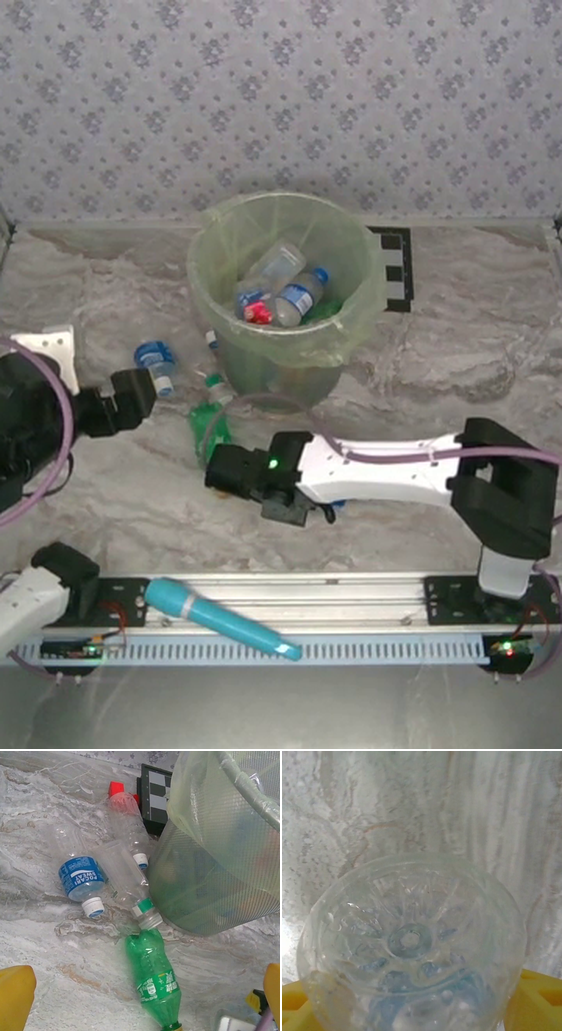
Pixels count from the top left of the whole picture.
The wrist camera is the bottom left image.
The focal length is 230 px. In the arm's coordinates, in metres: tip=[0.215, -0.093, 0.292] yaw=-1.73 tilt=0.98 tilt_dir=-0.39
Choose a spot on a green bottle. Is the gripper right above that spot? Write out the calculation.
Green bottle: at (154, 980)
Going straight down, the gripper lands at: (84, 1003)
Offset right in the image: about 0.085 m
Offset up in the image: about 0.030 m
Image right, in the arm's axes = (cos(yaw), sin(yaw)) = (cos(-1.73), sin(-1.73)) = (-0.159, -0.987)
Image up, in the arm's axes = (-sin(yaw), cos(yaw)) = (0.987, -0.159)
Move = offset right * image right + offset up * image up = 0.085 * (-0.159, -0.987) + 0.030 * (0.987, -0.159) = (0.016, -0.089) m
Goal = tip + move = (0.215, -0.093) + (0.016, -0.089) = (0.231, -0.182) m
Length of the move = sqrt(0.016^2 + (-0.089)^2) = 0.090 m
Lined up (within 0.02 m)? 0.090 >= 0.02, so no
